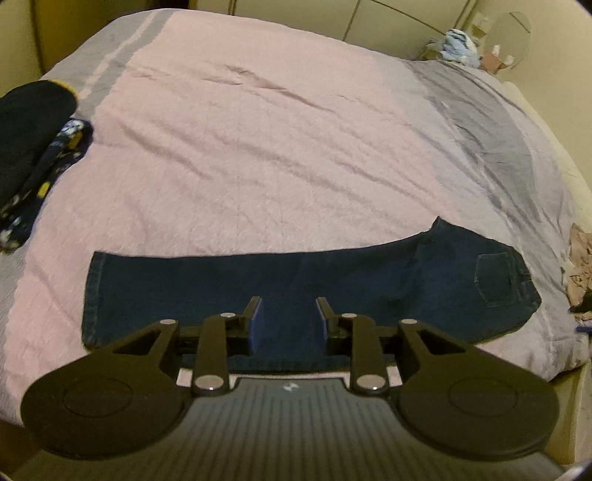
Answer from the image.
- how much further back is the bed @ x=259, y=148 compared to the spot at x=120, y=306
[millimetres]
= 227
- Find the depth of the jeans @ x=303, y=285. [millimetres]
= 389
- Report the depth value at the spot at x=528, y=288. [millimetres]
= 497
